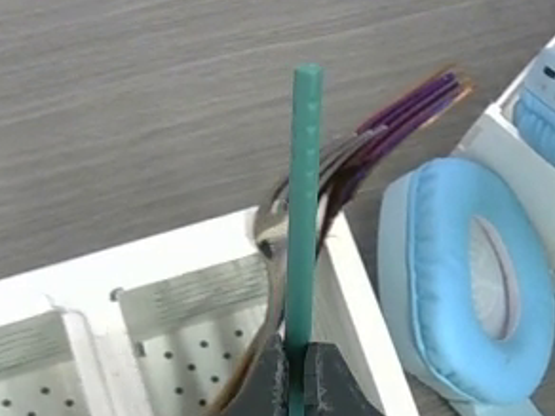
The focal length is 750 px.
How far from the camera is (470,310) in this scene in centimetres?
32.0

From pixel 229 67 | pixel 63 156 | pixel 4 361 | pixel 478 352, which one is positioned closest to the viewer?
pixel 4 361

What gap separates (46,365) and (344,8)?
0.27 meters

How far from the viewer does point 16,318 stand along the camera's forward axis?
9.58 inches

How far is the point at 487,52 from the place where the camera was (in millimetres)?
453

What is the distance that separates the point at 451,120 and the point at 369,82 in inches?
2.07

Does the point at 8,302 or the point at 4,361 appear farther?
the point at 4,361

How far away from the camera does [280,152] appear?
1.366 feet

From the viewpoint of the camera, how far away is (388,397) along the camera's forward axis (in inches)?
9.74

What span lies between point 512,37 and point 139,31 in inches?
8.77

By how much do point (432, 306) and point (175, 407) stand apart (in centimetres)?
12.6

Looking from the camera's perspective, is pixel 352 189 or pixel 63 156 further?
pixel 63 156

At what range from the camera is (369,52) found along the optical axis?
0.44 m

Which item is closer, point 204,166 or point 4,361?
point 4,361

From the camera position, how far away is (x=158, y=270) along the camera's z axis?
9.97 inches

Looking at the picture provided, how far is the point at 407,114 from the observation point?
0.23 metres

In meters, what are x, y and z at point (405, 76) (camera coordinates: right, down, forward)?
(0.076, -0.076, 0.441)

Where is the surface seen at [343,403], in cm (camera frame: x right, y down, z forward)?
(1.0, 2.9, 10.8)

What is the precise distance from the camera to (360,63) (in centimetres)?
44.1

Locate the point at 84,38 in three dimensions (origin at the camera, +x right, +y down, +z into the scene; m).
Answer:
(-0.106, -0.093, 0.427)

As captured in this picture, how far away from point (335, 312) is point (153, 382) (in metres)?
0.11

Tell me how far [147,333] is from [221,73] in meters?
0.17

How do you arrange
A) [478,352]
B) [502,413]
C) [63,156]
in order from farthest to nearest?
[63,156]
[502,413]
[478,352]
